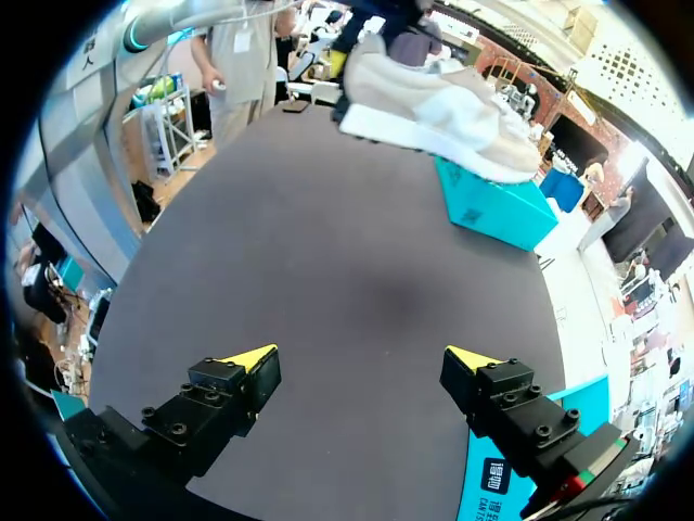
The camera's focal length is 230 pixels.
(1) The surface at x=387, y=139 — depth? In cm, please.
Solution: Close to 21 cm.
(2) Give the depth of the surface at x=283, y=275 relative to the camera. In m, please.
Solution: Somewhere near 0.34 m.
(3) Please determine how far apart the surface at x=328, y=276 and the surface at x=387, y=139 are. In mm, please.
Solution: roughly 223 mm
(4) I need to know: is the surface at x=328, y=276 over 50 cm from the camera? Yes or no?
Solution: No.
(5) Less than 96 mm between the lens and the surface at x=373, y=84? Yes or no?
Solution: No.
